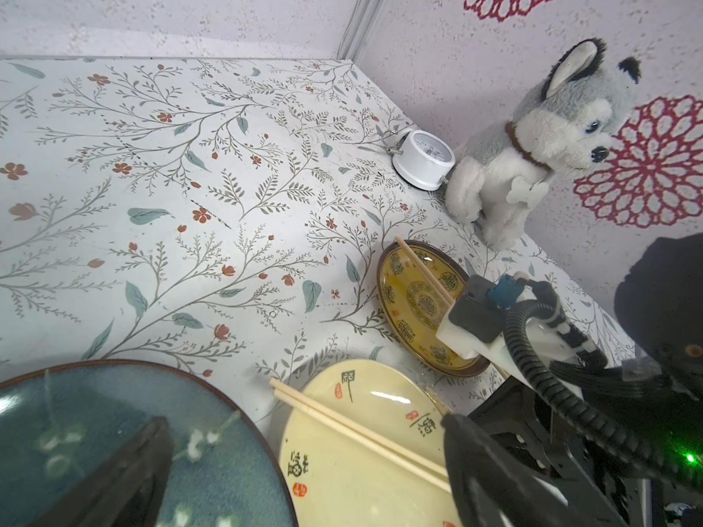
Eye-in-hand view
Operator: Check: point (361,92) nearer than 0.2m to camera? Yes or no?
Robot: No.
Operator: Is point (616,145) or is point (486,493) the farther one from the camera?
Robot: Point (616,145).
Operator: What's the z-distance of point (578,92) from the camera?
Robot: About 0.355m.
